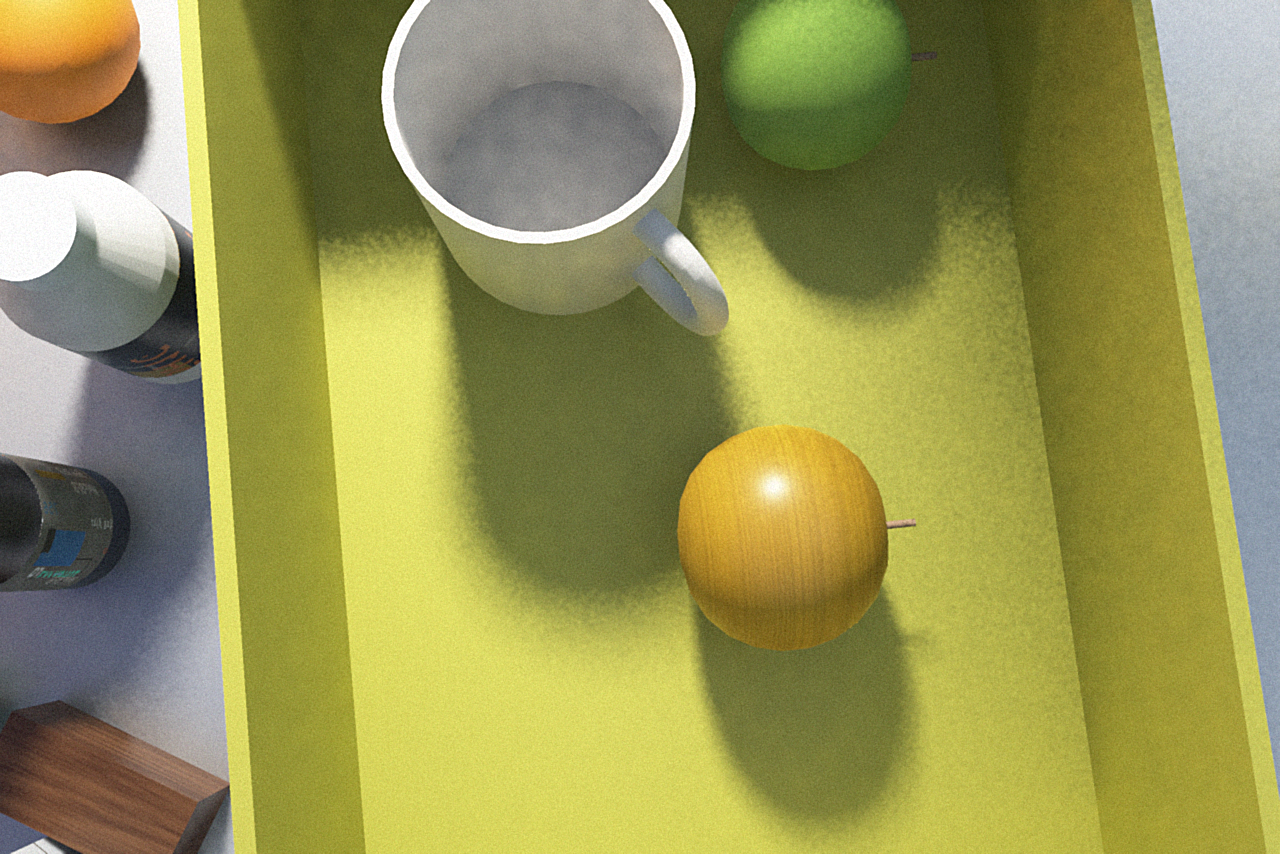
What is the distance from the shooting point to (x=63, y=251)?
332 mm

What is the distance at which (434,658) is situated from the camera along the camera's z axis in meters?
0.427

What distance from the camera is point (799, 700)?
426 millimetres

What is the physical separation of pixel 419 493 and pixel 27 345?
15.1 cm

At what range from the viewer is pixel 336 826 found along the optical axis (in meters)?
0.385

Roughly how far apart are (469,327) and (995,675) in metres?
0.220

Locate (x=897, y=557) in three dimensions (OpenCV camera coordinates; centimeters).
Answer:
(9.0, 4.6, 43.2)

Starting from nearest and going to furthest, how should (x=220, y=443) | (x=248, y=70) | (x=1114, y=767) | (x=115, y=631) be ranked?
(x=220, y=443) < (x=248, y=70) < (x=1114, y=767) < (x=115, y=631)

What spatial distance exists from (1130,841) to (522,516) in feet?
0.740

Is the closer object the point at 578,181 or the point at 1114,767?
the point at 1114,767

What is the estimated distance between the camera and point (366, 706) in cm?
42.5

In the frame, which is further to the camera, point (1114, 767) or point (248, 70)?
point (1114, 767)

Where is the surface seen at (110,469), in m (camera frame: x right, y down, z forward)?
(-0.187, 0.015, 0.437)

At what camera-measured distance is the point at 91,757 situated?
1.290ft

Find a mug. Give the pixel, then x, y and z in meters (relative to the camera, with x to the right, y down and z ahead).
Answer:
(553, 149), at (-0.031, -0.099, 0.444)

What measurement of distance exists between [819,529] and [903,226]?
13.8 cm

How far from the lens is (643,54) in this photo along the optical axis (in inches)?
15.45

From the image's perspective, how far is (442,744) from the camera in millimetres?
424
